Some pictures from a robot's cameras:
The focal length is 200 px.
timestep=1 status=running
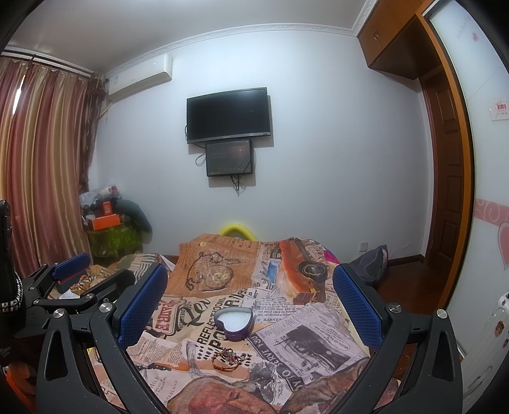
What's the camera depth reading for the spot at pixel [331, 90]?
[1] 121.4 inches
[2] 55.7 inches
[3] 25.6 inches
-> 2
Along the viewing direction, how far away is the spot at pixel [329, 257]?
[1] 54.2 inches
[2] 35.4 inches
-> 2
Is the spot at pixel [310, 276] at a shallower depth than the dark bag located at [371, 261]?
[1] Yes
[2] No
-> 1
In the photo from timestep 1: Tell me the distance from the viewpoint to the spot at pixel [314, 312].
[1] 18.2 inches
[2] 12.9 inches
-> 1
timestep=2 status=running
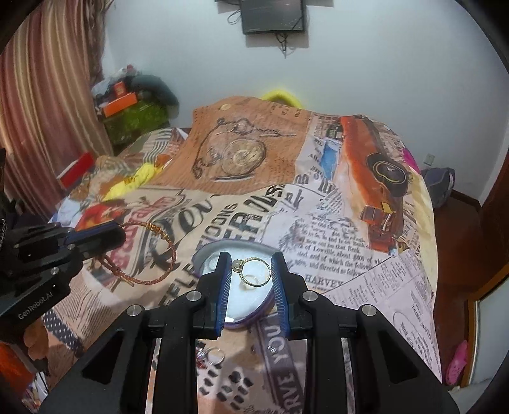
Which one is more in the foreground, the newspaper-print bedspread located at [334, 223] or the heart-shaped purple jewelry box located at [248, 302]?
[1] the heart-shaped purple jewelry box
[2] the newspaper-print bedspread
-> 1
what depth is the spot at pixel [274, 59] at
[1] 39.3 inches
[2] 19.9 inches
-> 1
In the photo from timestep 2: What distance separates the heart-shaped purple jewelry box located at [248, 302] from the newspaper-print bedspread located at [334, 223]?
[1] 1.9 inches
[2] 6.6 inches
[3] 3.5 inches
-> 2
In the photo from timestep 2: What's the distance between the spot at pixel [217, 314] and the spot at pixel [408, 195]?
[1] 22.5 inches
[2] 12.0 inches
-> 1
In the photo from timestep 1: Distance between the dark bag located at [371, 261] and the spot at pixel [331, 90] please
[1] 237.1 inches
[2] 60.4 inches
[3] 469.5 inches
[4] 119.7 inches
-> 2
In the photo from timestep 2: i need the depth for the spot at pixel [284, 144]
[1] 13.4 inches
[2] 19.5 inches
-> 2
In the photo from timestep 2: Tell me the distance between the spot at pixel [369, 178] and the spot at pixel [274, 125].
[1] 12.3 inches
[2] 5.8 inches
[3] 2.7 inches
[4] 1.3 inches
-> 1
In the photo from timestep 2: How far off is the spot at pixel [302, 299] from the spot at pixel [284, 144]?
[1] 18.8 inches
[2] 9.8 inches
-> 1
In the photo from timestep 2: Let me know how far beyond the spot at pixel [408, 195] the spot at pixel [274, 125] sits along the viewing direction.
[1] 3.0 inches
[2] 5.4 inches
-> 2
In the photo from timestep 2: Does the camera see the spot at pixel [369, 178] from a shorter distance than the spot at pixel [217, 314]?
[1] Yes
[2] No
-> 2
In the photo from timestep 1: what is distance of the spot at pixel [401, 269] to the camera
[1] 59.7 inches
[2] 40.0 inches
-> 1
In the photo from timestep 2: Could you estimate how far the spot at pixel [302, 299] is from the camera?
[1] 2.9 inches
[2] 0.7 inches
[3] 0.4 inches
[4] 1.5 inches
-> 1
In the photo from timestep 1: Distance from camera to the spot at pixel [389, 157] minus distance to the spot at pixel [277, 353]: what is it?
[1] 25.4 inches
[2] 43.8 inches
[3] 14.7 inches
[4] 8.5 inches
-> 2
